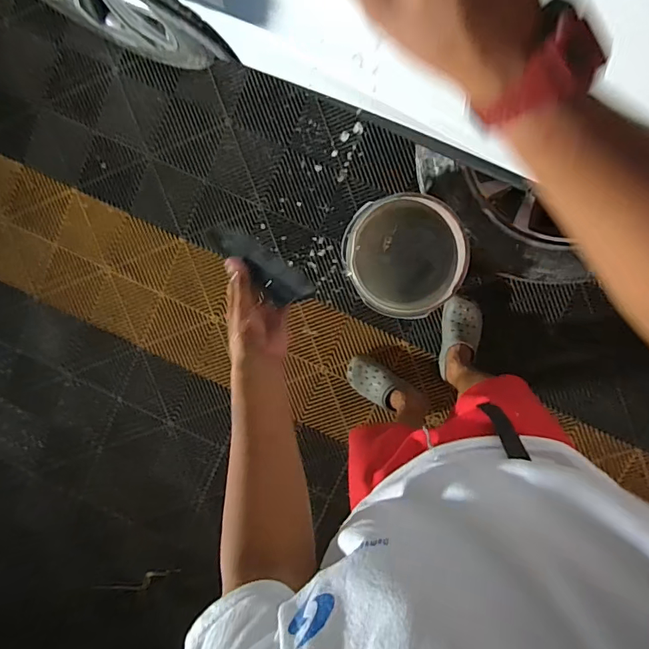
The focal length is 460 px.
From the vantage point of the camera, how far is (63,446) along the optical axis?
166.0 cm

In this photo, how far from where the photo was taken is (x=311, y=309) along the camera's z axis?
1.515 metres

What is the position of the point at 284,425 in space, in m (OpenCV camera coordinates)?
(-0.046, 0.117, 0.536)

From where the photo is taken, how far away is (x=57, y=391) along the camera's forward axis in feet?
5.428

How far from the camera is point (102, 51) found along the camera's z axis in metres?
1.467

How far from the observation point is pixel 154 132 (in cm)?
150.9

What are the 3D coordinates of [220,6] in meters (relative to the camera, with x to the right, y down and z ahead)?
(-0.174, -0.533, 0.774)

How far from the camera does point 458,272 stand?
118.9cm

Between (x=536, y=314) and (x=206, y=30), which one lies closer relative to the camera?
(x=206, y=30)

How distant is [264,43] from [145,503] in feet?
5.032

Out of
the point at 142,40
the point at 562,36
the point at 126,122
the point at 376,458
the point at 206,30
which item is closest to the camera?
the point at 562,36

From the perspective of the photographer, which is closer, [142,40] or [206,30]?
[206,30]

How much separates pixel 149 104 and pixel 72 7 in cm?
30.1

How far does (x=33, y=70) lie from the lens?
59.43 inches

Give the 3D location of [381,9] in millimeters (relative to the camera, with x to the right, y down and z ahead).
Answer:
(32, -174, 256)

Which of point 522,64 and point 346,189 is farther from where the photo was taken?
point 346,189

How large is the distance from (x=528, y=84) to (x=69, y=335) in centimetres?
166.4

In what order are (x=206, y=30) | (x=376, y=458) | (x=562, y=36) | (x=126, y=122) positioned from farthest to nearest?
1. (x=126, y=122)
2. (x=206, y=30)
3. (x=376, y=458)
4. (x=562, y=36)

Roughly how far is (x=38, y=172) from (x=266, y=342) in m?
1.450

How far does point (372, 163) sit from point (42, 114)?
43.86 inches

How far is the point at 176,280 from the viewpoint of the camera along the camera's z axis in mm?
1555

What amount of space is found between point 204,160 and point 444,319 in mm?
936

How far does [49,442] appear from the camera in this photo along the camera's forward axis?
1669 millimetres
